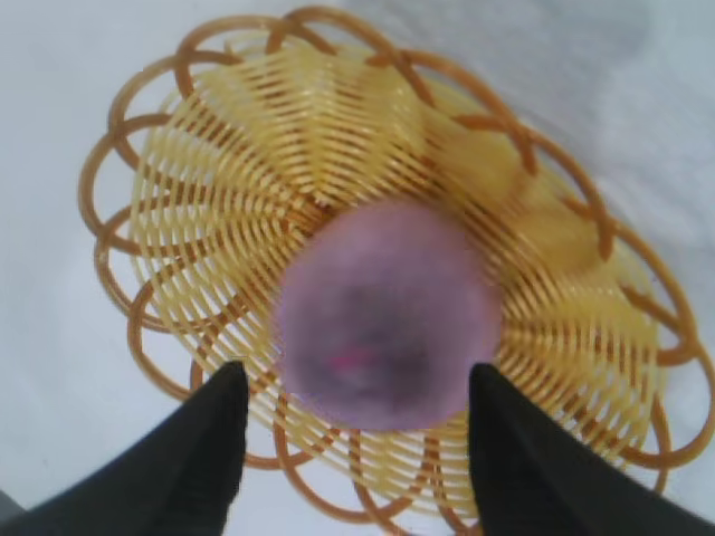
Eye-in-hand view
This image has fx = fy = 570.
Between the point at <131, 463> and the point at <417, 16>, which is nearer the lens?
point at <131, 463>
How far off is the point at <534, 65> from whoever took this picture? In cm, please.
18.4
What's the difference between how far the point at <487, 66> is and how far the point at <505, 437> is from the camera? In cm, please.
8.9
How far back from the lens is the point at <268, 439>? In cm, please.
25.5
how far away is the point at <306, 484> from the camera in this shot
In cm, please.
25.8
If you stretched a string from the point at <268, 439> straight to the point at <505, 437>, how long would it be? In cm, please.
17.8
